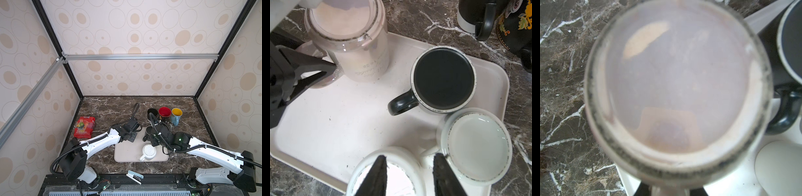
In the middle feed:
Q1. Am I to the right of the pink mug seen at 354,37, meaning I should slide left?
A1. Yes

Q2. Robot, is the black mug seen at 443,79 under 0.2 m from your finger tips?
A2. Yes

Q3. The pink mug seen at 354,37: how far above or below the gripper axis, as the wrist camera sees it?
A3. 0.053 m up

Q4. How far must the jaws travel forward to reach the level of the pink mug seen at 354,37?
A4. 0.088 m

